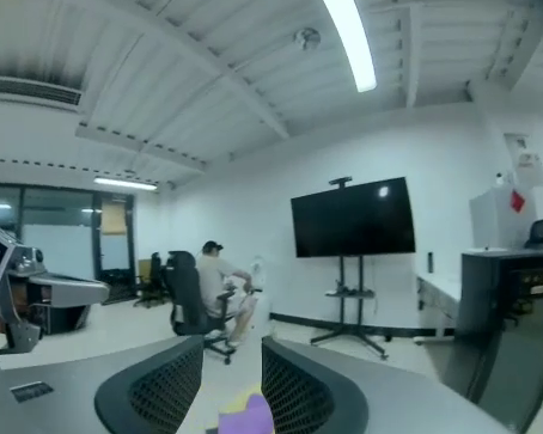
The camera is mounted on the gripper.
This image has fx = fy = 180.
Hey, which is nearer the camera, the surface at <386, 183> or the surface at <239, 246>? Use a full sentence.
The surface at <386, 183> and the surface at <239, 246> differ in depth, and the closer of them is the surface at <386, 183>.
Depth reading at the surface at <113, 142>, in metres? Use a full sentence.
In this image, the depth of the surface at <113, 142> is roughly 3.2 metres.
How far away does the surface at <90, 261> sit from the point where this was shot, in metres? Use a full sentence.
The surface at <90, 261> has a depth from the camera of 4.0 metres.
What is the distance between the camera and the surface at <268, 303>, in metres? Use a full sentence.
Looking through the camera, the surface at <268, 303> is about 3.8 metres away.
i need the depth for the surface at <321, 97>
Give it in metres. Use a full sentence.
The surface at <321, 97> lies at roughly 3.5 metres from the camera.
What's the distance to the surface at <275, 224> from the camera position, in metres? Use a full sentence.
In camera coordinates, the surface at <275, 224> has a depth of 4.3 metres.
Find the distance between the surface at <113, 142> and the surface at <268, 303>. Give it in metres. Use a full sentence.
The distance from the surface at <113, 142> to the surface at <268, 303> is 5.3 metres.
